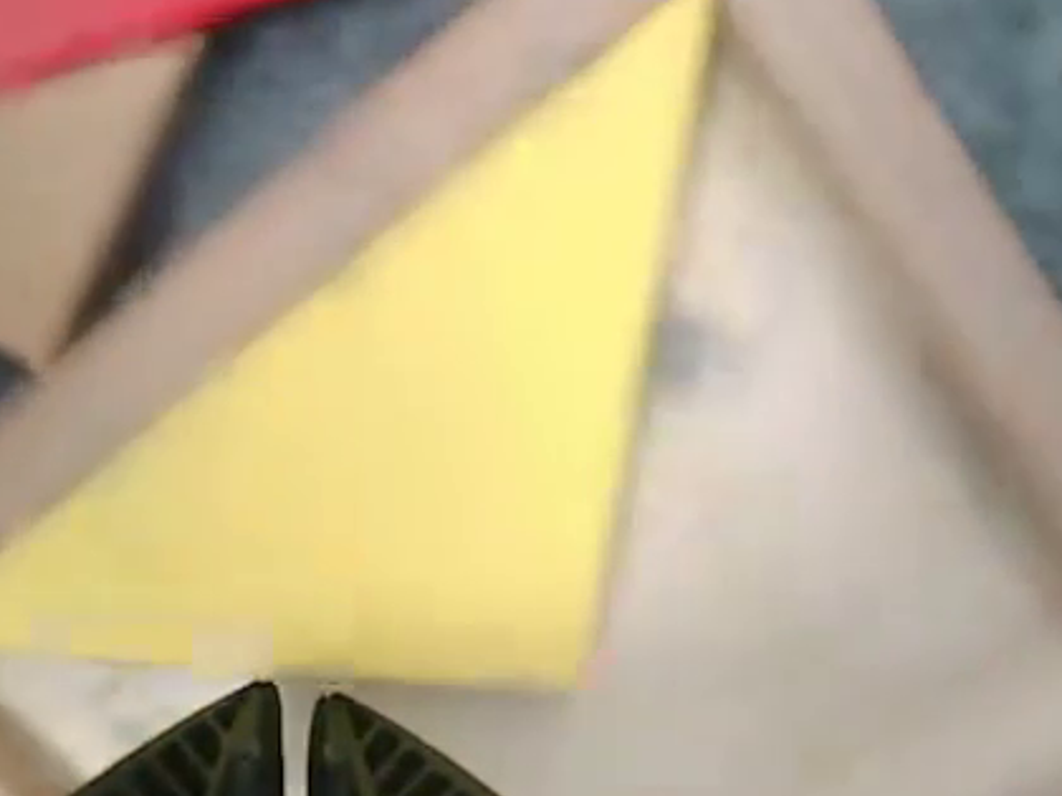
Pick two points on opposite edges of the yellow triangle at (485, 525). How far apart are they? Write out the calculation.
True span ≈ 4.9 cm
Edge pixels: (304, 304), (589, 653)
Apparent span = sqrt((589 - 304)^2 + (653 - 304)^2) = 451 px
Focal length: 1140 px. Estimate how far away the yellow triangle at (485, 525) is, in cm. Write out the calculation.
Distance = focal length * true span / apparent span = 1140 * 4.9 / 451 = 12.4 cm
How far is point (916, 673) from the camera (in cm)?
13.3
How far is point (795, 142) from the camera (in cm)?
11.3
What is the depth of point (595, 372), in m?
0.118
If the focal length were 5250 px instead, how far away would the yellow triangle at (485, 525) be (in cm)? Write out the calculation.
Distance = focal length * true span / apparent span = 5250 * 4.9 / 451 = 57.0 cm
